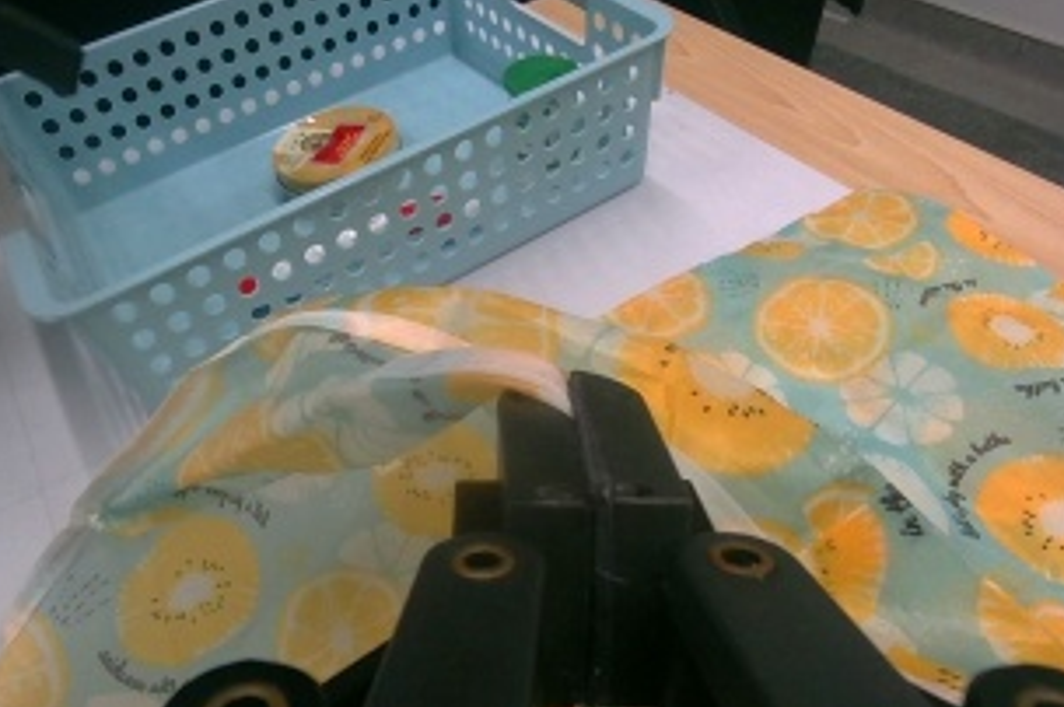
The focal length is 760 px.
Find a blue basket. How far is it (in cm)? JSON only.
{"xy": [166, 141], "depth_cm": 44.4}
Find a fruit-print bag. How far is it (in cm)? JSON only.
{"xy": [925, 421], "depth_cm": 28.2}
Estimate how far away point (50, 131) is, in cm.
41.6
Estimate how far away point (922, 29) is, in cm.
158.9
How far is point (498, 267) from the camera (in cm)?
37.2
